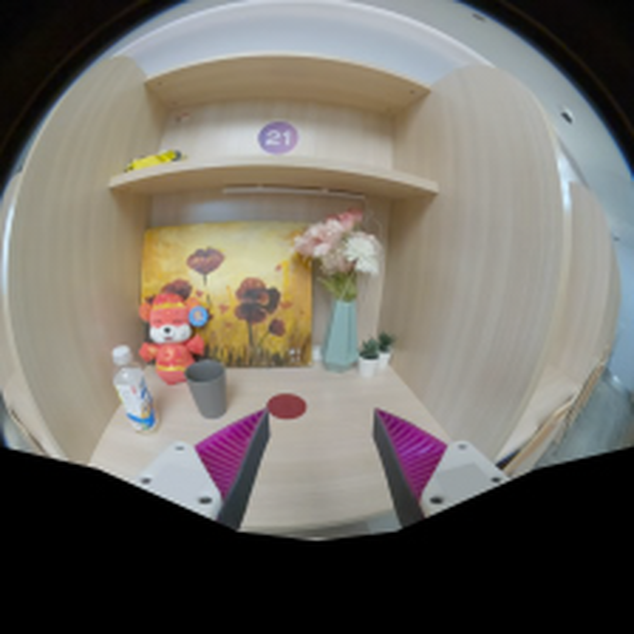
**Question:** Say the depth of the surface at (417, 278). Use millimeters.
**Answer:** 582 mm

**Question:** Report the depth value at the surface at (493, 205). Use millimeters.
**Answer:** 309 mm

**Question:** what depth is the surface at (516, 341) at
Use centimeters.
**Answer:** 28.9 cm

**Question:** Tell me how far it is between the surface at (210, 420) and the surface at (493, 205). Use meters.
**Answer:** 0.684 m

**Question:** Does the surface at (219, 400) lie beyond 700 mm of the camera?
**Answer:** No

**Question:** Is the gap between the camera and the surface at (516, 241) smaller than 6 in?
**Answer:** No

